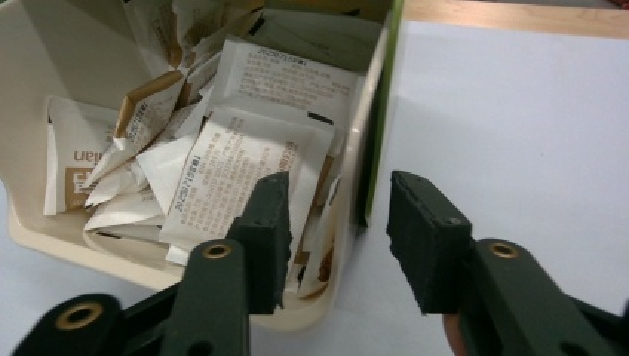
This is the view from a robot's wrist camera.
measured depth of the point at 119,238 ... 6 inches.
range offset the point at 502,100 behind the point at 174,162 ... 3 inches.
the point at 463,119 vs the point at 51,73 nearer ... The point at 51,73.
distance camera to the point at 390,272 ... 6 inches.
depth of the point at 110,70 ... 6 inches.
